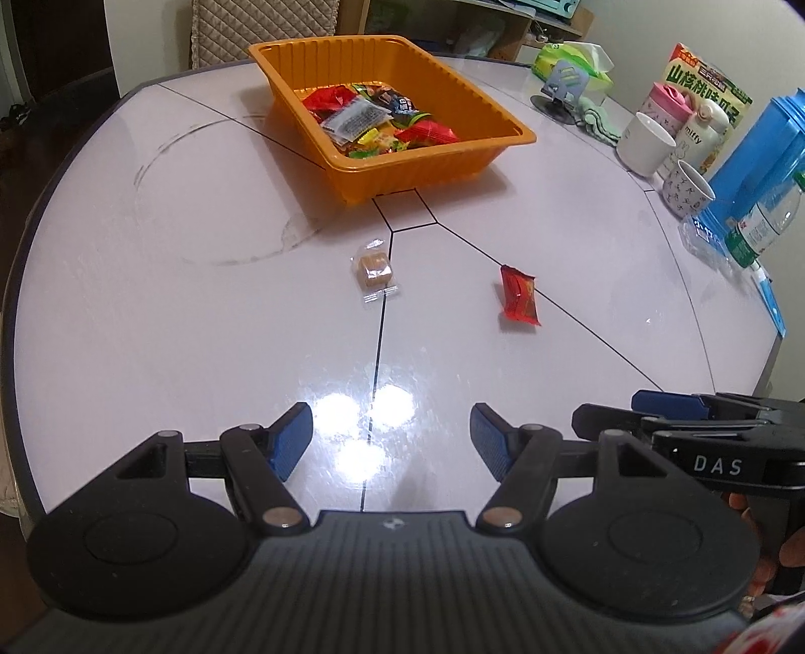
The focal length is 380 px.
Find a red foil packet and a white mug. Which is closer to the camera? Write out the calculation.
Red foil packet: pixel (519, 300), depth ≈ 27.5 cm
White mug: pixel (645, 143), depth ≈ 44.0 cm
Comparison: 27.5 < 44.0
Answer: red foil packet
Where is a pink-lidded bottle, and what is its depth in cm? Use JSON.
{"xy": [668, 100], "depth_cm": 43.6}
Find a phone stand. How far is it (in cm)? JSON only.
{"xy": [564, 85], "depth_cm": 47.3}
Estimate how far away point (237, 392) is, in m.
0.220
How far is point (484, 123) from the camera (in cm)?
35.6
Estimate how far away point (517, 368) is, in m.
0.269
